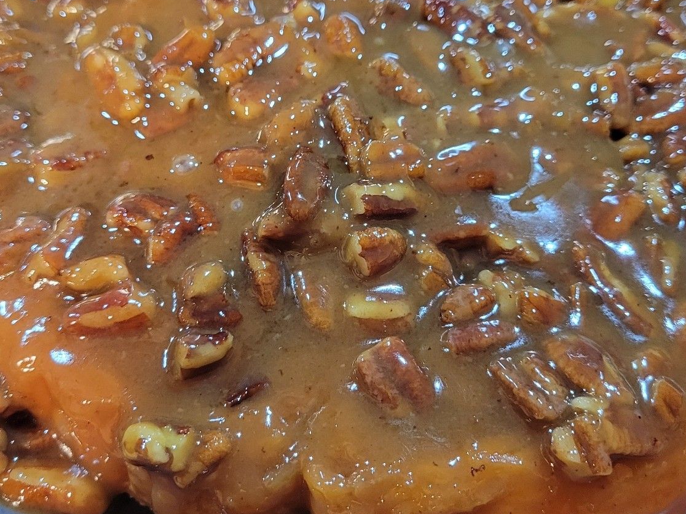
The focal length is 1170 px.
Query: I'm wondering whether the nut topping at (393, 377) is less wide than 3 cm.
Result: Yes.
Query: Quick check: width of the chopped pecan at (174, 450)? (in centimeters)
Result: 1.3 cm.
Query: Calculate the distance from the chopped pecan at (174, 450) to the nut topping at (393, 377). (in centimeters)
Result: 4.9 cm.
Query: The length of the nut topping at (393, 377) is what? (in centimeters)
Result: 1.8 cm.
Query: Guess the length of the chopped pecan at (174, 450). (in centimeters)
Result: 2.3 cm.
